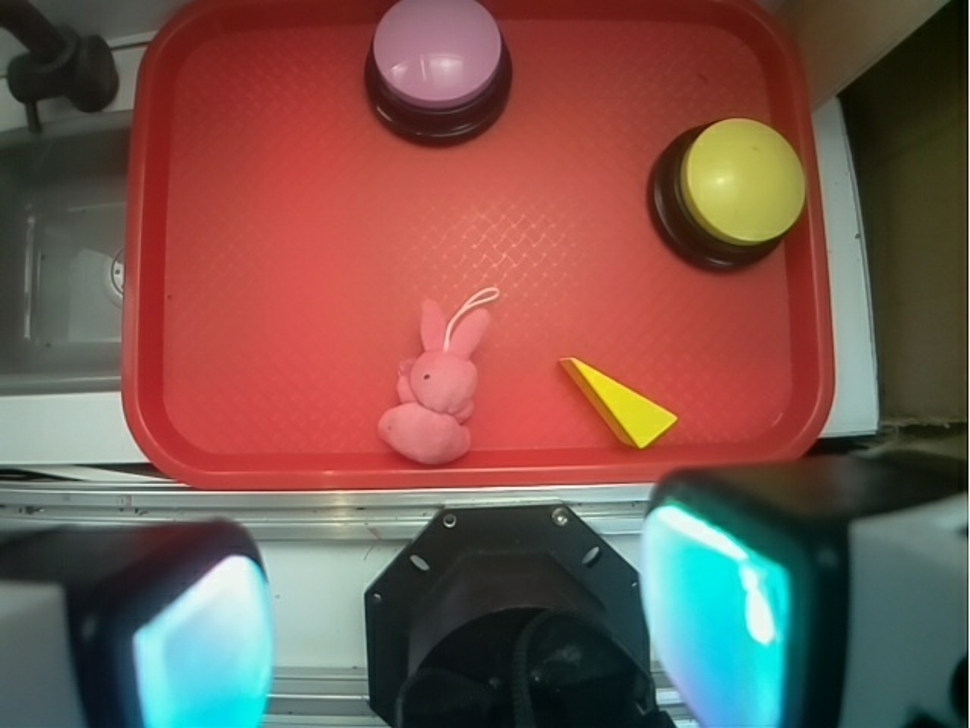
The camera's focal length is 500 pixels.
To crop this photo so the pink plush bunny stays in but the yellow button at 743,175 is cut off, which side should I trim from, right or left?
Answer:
right
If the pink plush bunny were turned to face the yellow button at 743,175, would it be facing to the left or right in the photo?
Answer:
right
